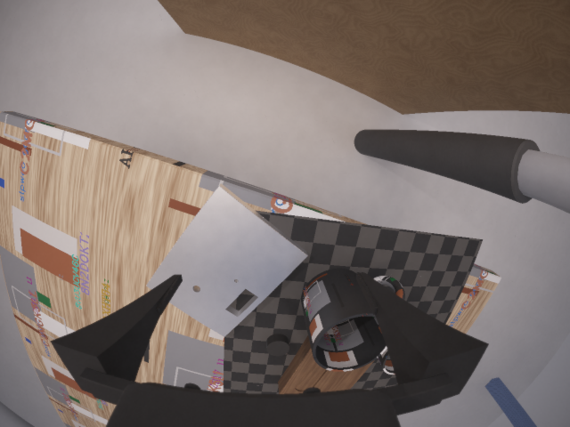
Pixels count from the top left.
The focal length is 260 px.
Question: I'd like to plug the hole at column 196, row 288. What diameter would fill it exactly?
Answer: about 9 millimeters

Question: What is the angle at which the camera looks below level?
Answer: about 72°

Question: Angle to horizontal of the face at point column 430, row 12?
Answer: about 90°

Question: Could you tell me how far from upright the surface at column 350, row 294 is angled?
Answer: about 0°

